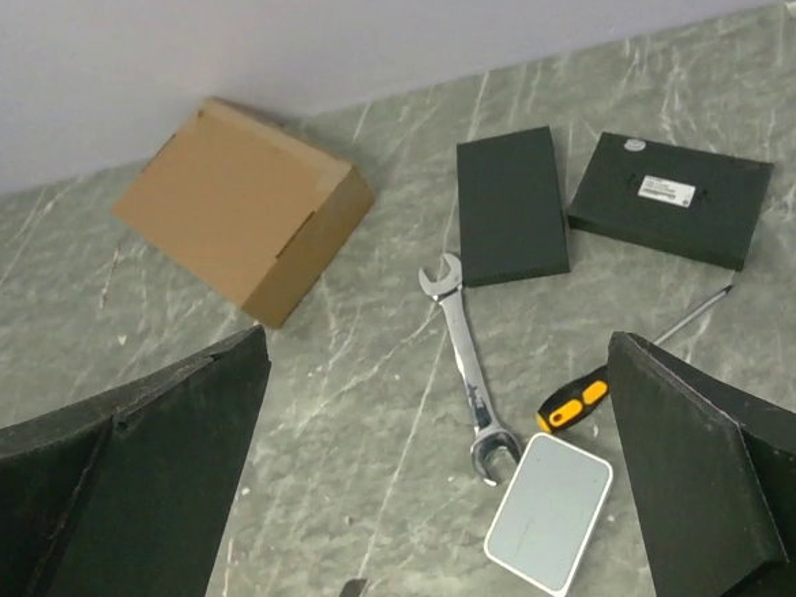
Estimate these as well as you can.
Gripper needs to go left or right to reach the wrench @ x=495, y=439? Right
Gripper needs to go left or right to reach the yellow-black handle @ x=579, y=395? Right
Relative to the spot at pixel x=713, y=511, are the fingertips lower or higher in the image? Higher
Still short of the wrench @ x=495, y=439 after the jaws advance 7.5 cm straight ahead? Yes
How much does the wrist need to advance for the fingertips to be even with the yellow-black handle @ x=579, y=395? 14.7 cm
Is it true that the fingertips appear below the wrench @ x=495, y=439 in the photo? No
